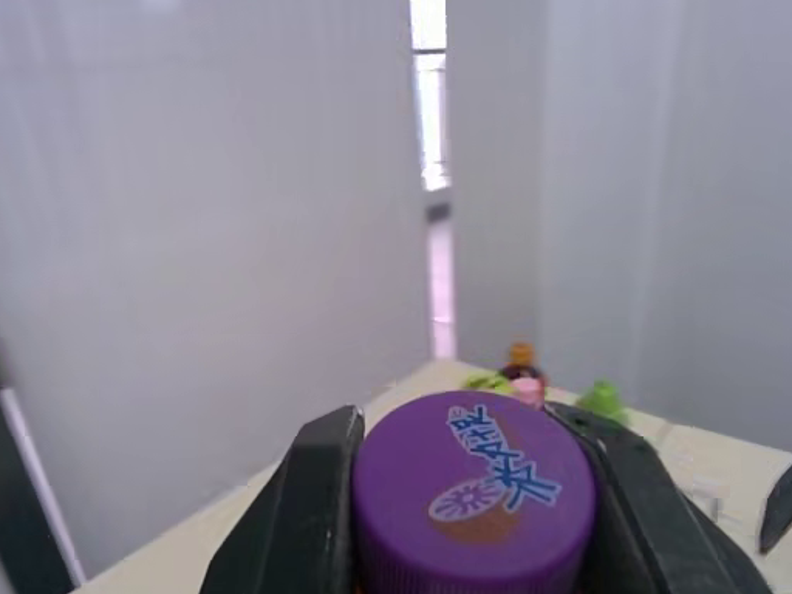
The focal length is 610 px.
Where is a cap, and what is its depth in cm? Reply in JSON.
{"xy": [474, 497], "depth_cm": 7.3}
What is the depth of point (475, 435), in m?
0.081
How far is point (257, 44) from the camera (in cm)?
79.9
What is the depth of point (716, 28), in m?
0.817
